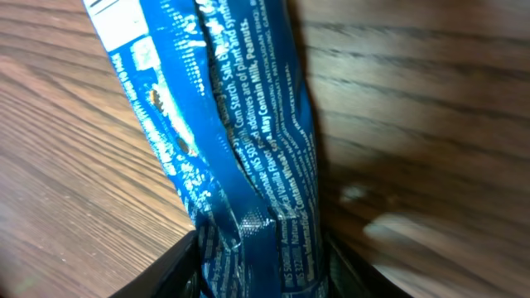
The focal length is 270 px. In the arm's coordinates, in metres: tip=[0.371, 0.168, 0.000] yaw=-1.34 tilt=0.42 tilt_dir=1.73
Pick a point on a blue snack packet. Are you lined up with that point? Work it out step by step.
Blue snack packet: at (203, 53)
Going straight down, the gripper lands at: (262, 246)
Gap right in the image ~ -0.011 m
Gap up in the image ~ 0.065 m
Image right, in the arm's axes = (cos(yaw), sin(yaw)) = (cos(-1.34), sin(-1.34)) = (0.229, -0.973)
Image up, in the arm's axes = (-sin(yaw), cos(yaw)) = (0.973, 0.229)
Move = gap right * image right + gap up * image up = -0.011 * (0.229, -0.973) + 0.065 * (0.973, 0.229) = (0.061, 0.026) m
Target = tip + move = (0.371, 0.168) + (0.061, 0.026) = (0.432, 0.194) m
Distance to move = sqrt(0.061**2 + 0.026**2) = 0.066 m
Lined up (within 0.02 m)? 0.066 >= 0.02, so no
